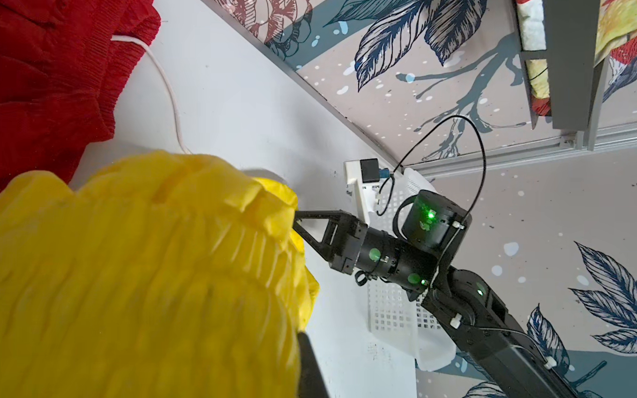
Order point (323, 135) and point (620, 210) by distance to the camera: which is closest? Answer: Point (323, 135).
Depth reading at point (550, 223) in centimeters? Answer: 82.3 cm.
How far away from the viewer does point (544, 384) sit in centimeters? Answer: 38.5 cm.
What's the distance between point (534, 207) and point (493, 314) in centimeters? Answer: 55.9 cm.
